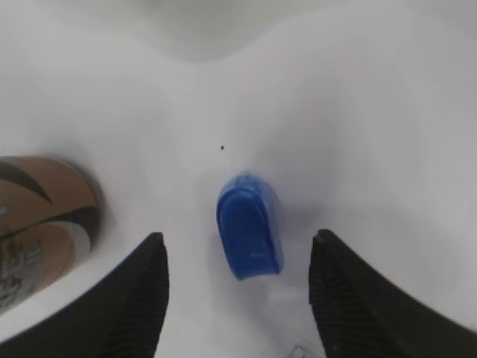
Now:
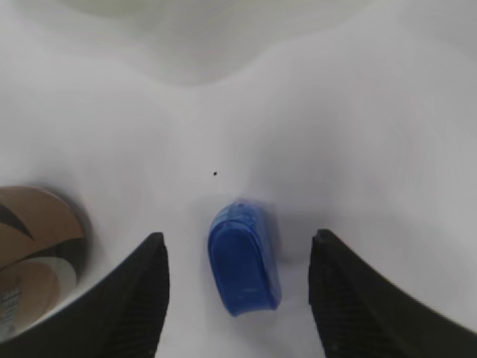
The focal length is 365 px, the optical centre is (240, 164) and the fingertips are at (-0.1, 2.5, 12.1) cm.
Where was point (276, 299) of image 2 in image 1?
[279, 265]
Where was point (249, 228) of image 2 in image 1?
[256, 197]
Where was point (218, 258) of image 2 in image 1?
[226, 224]
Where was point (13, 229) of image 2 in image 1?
[33, 193]
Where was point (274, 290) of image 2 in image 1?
[278, 256]
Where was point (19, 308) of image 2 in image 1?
[39, 267]
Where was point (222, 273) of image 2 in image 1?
[230, 238]
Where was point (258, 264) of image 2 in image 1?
[264, 231]
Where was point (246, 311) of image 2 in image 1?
[251, 275]
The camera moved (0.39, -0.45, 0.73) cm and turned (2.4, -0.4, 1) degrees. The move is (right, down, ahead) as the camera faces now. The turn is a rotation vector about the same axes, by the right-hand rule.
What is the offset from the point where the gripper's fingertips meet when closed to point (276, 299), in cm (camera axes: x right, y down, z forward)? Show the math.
Match in image 1: (279, 265)
Lens distortion: small
Corrected for the turn = (279, 265) rotated by (-2.4, 0.4, -1) degrees = (284, 281)
Shift in y = 281 - 299 = -18 px
Pixels from centre = 281 - 164 = 117 px
Depth = (focal length * move down - pixels from centre * move ahead) / shift = (365 * (-0.45) - 117 * 0.73) / (-18) = (-164.25 - 85.41) / (-18) = -249.66 / (-18) = 13.9 cm
Right of the camera = (x - centre x) * depth / focal length = (276 - 240) * 13.9 / 365 = 1.4 cm
Down from the camera = (y - centre y) * depth / focal length = (299 - 164) * 13.9 / 365 = 5.1 cm
Offset = (right, down, depth) - fingertips = (1.4, 5.1, 13.9) - (-0.1, 2.5, 12.1) = (1.5, 2.6, 1.8) cm
Between the fingers? no
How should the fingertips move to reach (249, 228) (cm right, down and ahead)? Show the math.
Match in image 1: (256, 197)
Lens distortion: small
Corrected for the turn = (256, 197) rotated by (-2.4, 0.4, -1) degrees = (259, 212)
Shift in y = 212 - 228 = -16 px
Pixels from centre = 212 - 164 = 48 px
Depth = (focal length * move down - pixels from centre * move ahead) / shift = (365 * (-0.45) - 48 * 0.73) / (-16) = (-164.25 - 35.04) / (-16) = -199.29 / (-16) = 12.5 cm
Right of the camera = (x - centre x) * depth / focal length = (249 - 240) * 12.5 / 365 = 0.3 cm
Down from the camera = (y - centre y) * depth / focal length = (228 - 164) * 12.5 / 365 = 2.2 cm
Offset = (right, down, depth) - fingertips = (0.3, 2.2, 12.5) - (-0.1, 2.5, 12.1) = (0.4, -0.3, 0.4) cm
Between the fingers? yes
